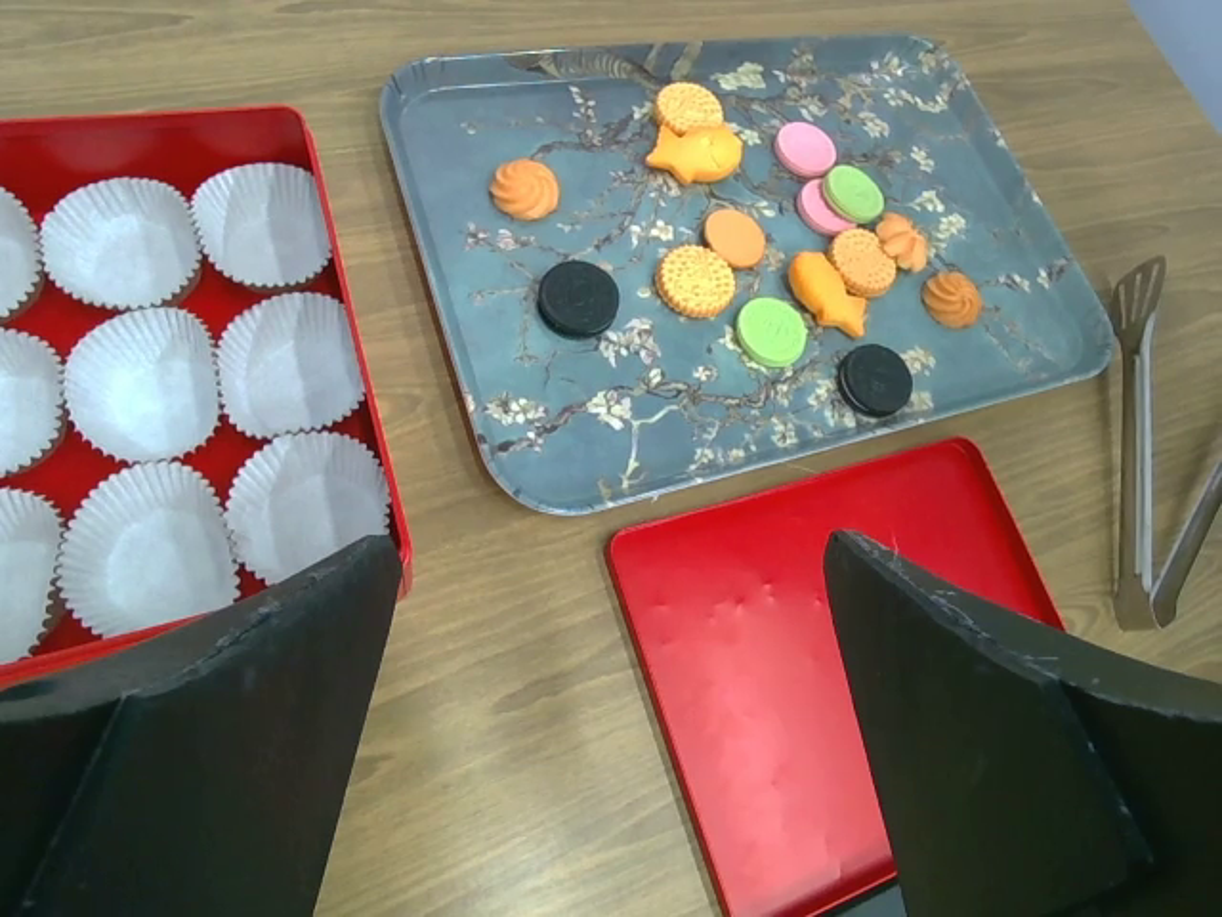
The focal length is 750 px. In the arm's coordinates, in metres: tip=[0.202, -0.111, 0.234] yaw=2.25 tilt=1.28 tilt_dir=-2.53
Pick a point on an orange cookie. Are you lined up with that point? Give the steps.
Orange cookie: pixel (694, 276)
Where the gripper would land if it went straight down: (509, 682)
Error right in the picture ≈ 0.097 m
Error up in the picture ≈ 0.234 m
Picture right, in the arm's axes = (cos(yaw), sin(yaw)) = (cos(2.25), sin(2.25)) = (-0.628, 0.778)
Picture up, in the arm's axes = (-sin(yaw), cos(yaw)) = (-0.778, -0.628)
Move = error right × picture right + error up × picture up = 0.097 × (-0.628, 0.778) + 0.234 × (-0.778, -0.628) = (-0.243, -0.071) m
New position = tip + move = (0.202, -0.111) + (-0.243, -0.071) = (-0.041, -0.182) m
Distance to move = √((-0.243)² + (-0.071)²) = 0.253 m
Lined up (within 0.02 m)? 0.253 ≥ 0.02, so no
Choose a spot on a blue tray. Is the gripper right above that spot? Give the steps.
Blue tray: pixel (652, 409)
Where the gripper would land if it went straight down: (509, 682)
Error right in the picture ≈ 0.072 m
Error up in the picture ≈ 0.149 m
Picture right, in the arm's axes = (cos(yaw), sin(yaw)) = (cos(2.25), sin(2.25)) = (-0.628, 0.778)
Picture up, in the arm's axes = (-sin(yaw), cos(yaw)) = (-0.778, -0.628)
Move = error right × picture right + error up × picture up = 0.072 × (-0.628, 0.778) + 0.149 × (-0.778, -0.628) = (-0.161, -0.038) m
New position = tip + move = (0.202, -0.111) + (-0.161, -0.038) = (0.041, -0.149) m
Distance to move = √((-0.161)² + (-0.038)²) = 0.165 m
Lined up (within 0.02 m)? 0.165 ≥ 0.02, so no
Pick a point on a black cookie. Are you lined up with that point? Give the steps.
Black cookie: pixel (579, 295)
Where the gripper would land if it went straight down: (509, 682)
Error right in the picture ≈ 0.028 m
Error up in the picture ≈ 0.213 m
Picture right, in the arm's axes = (cos(yaw), sin(yaw)) = (cos(2.25), sin(2.25)) = (-0.628, 0.778)
Picture up, in the arm's axes = (-sin(yaw), cos(yaw)) = (-0.778, -0.628)
Move = error right × picture right + error up × picture up = 0.028 × (-0.628, 0.778) + 0.213 × (-0.778, -0.628) = (-0.183, -0.112) m
New position = tip + move = (0.202, -0.111) + (-0.183, -0.112) = (0.019, -0.223) m
Distance to move = √((-0.183)² + (-0.112)²) = 0.215 m
Lined up (within 0.02 m)? 0.215 ≥ 0.02, so no
